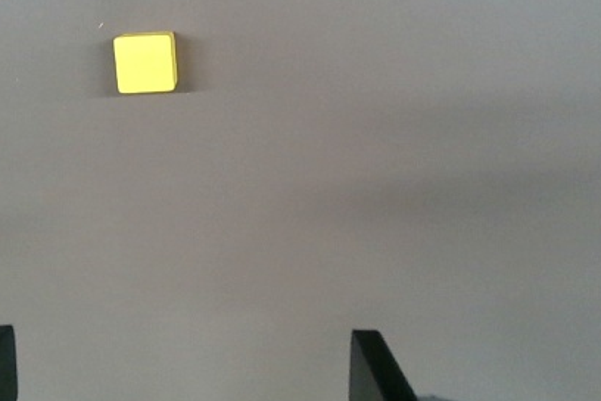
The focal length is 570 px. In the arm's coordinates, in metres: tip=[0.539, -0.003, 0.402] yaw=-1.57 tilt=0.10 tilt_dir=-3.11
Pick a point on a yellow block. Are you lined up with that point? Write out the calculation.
Yellow block: at (146, 62)
Where the gripper would land: (209, 107)
Error right in the picture: about -0.053 m
Error up in the picture: about 0.049 m
Picture right, in the arm's axes = (cos(yaw), sin(yaw)) = (cos(-1.57), sin(-1.57)) = (0.001, -1.000)
Picture up, in the arm's axes = (-sin(yaw), cos(yaw)) = (1.000, 0.001)
Move = error right * picture right + error up * picture up = -0.053 * (0.001, -1.000) + 0.049 * (1.000, 0.001) = (0.049, 0.053) m
Goal = tip + move = (0.539, -0.003) + (0.049, 0.053) = (0.588, 0.050) m
Distance to move = sqrt(0.049^2 + 0.053^2) = 0.072 m
Lined up (within 0.02 m)? 0.072 >= 0.02, so no
